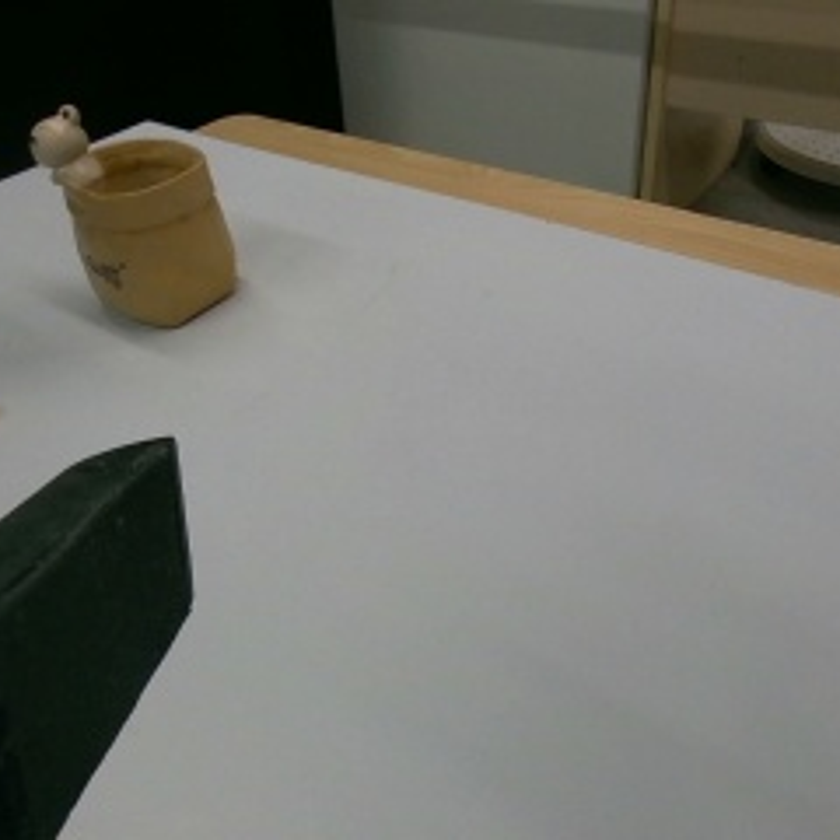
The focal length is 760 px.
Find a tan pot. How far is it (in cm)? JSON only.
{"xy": [155, 246], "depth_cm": 38.3}
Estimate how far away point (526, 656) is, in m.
0.245
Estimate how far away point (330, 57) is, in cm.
171.6
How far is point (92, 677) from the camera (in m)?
0.073
